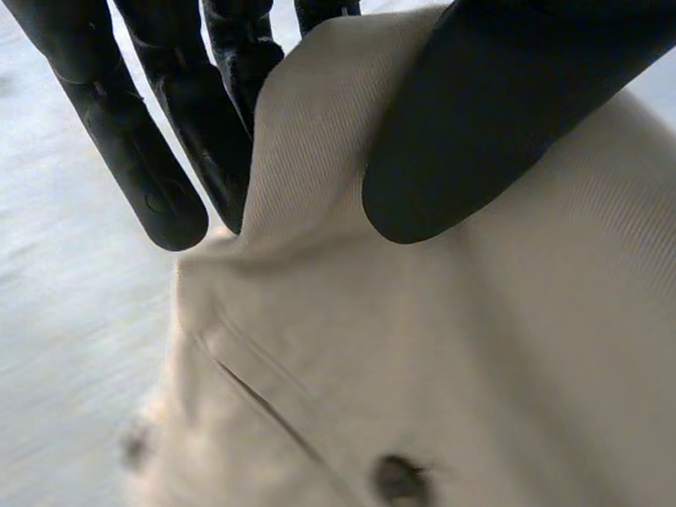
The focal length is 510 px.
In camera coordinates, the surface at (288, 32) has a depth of 788 mm.
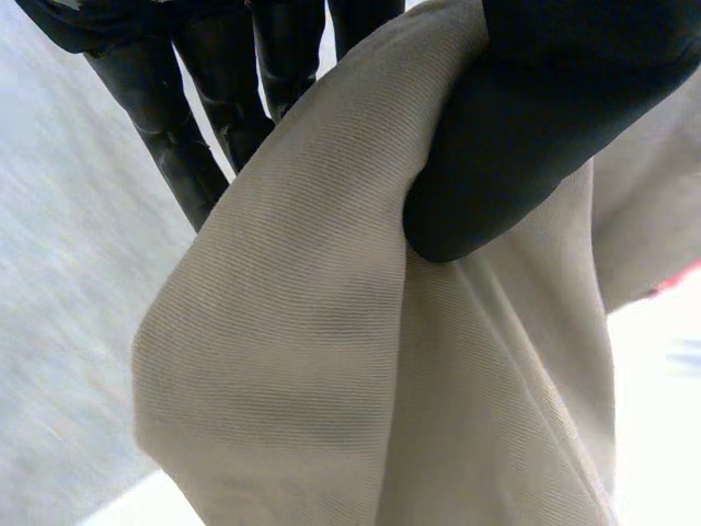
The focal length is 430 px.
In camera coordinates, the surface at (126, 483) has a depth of 525 mm.
